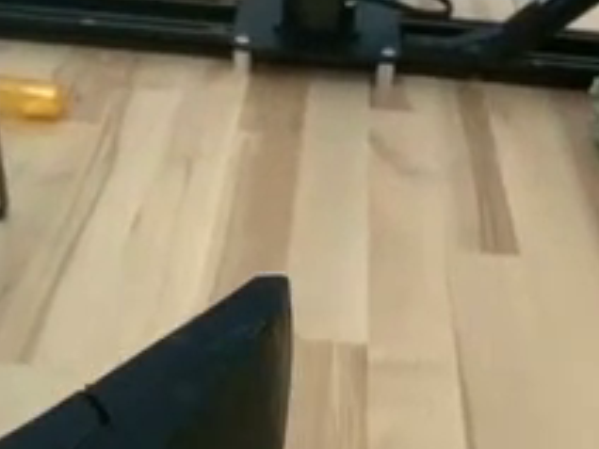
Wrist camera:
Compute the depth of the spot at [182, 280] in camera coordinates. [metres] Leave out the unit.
0.493
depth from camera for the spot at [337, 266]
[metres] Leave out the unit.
0.510
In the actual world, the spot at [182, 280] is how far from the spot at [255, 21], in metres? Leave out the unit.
0.280
